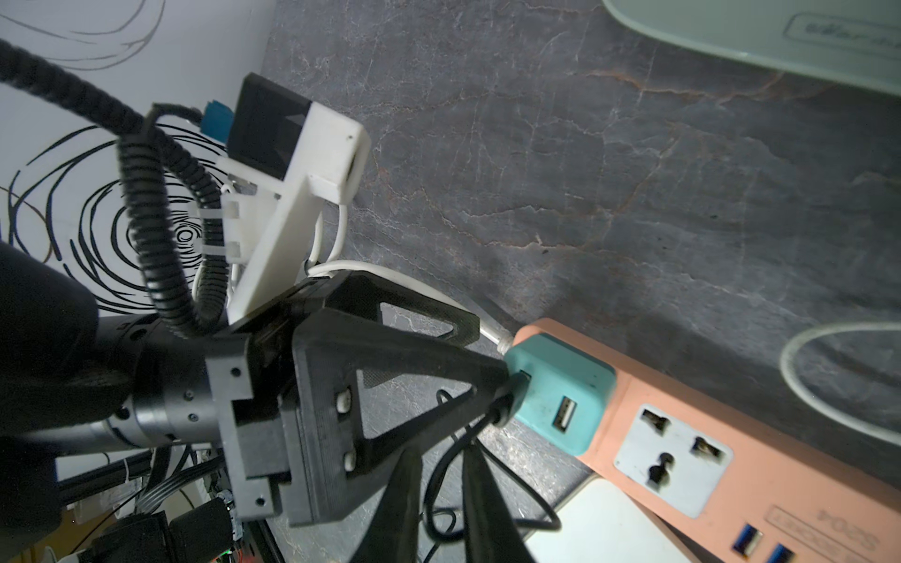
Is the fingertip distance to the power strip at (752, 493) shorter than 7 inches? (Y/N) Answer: Y
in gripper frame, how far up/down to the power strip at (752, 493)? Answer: down: 1.3 inches
